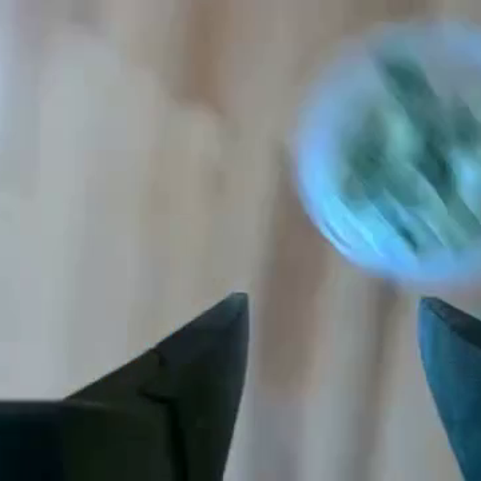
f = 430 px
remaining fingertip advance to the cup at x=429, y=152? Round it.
17 centimeters

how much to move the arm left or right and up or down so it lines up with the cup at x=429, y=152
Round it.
right: 7 centimeters, up: 2 centimeters

